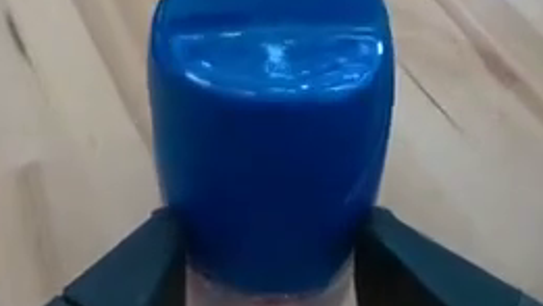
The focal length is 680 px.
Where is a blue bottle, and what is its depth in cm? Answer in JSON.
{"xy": [271, 115], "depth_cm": 9.1}
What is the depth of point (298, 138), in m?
0.09
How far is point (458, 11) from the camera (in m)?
0.23
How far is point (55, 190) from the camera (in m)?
0.19
